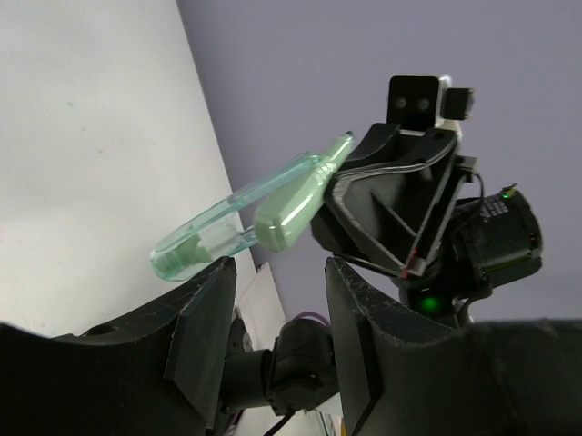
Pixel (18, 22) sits 26.1 centimeters from the camera.
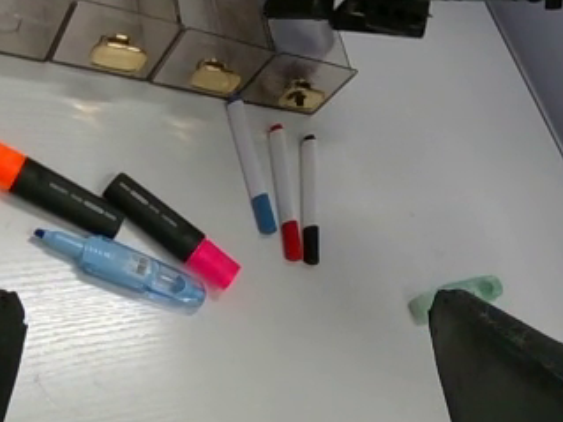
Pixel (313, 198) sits 56.7 centimeters from the camera.
